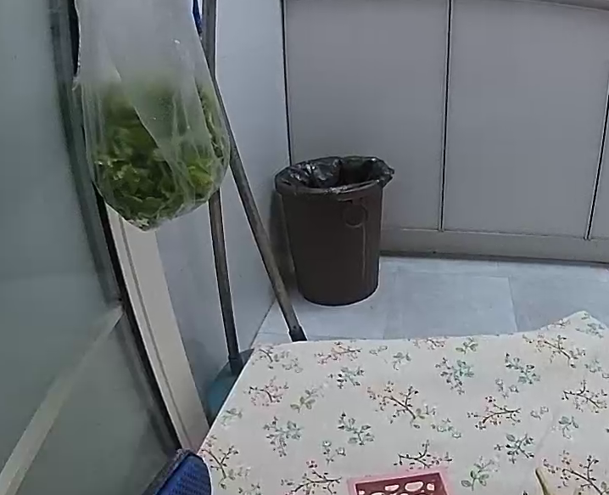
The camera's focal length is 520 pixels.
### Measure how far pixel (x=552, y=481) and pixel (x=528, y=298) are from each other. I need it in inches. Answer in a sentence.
The real-world distance between pixel (x=552, y=481) and pixel (x=528, y=298) is approximately 32.8 inches.

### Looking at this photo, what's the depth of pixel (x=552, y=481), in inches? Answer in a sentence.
Pixel (x=552, y=481) sits 17.2 inches from the camera.

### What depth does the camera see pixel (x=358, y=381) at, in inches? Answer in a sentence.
Along the camera's viewing axis, pixel (x=358, y=381) is 23.8 inches out.

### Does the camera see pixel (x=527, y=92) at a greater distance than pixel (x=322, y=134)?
no

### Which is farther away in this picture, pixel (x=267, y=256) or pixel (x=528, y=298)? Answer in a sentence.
Between pixel (x=528, y=298) and pixel (x=267, y=256), the one that lies farther from the camera is pixel (x=528, y=298).

